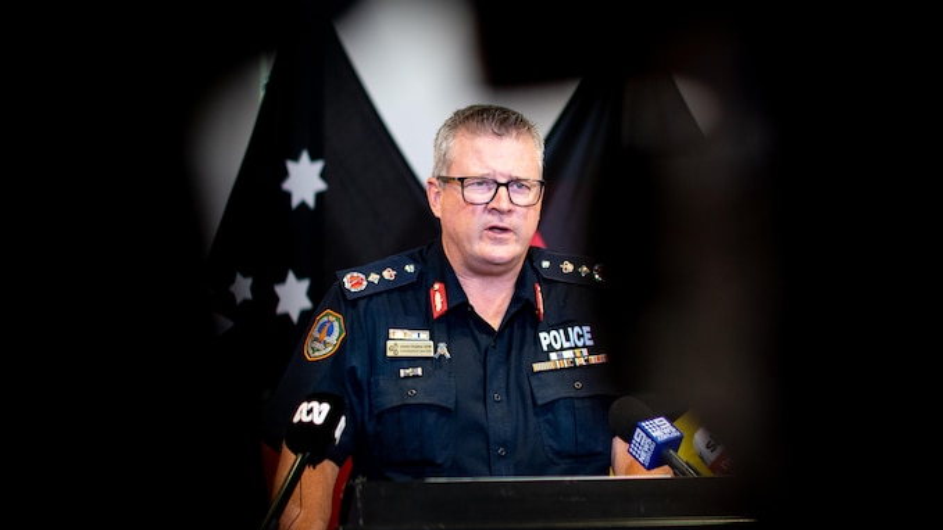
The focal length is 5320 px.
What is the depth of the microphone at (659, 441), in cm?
716.5
